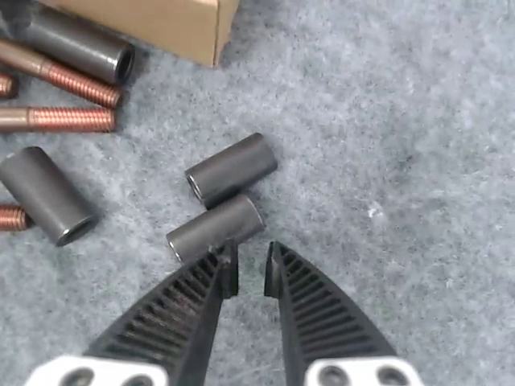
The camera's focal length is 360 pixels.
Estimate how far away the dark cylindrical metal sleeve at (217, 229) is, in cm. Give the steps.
Real span: about 3.5 cm
Opposite edges: (174, 252), (256, 210)
Span in the image = sqrt((256 - 174)^2 + (252 - 210)^2) = 92 px
Depth = focal length * real span / span in the image = 360 * 3.5 / 92 = 13.7 cm
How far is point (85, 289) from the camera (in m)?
0.14
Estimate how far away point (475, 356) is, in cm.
16.1
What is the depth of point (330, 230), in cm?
16.2
